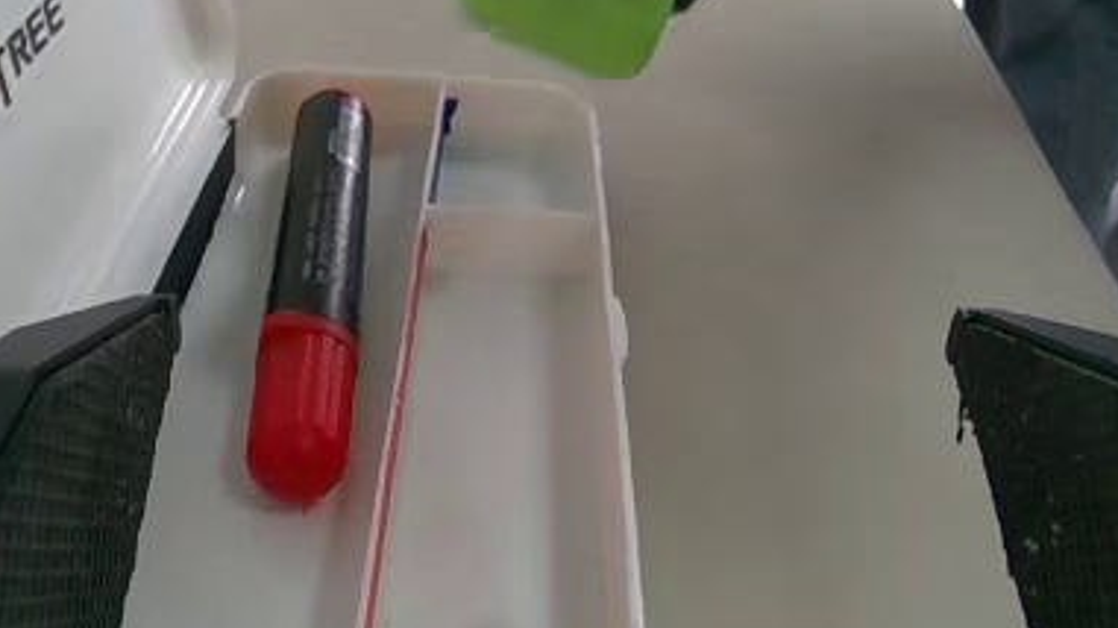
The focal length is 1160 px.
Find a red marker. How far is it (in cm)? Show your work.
Pixel: (309, 327)
Edge pixels: (271, 292), (359, 303)
Size in the image = √((359 - 271)² + (303 - 292)²) = 89 px
Physical size ≈ 1.6 cm
Depth = focal length × physical size / size in the image = 1160 × 1.6 / 89 = 20.9 cm
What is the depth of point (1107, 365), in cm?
8.0
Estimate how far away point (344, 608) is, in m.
0.174
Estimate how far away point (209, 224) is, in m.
0.250
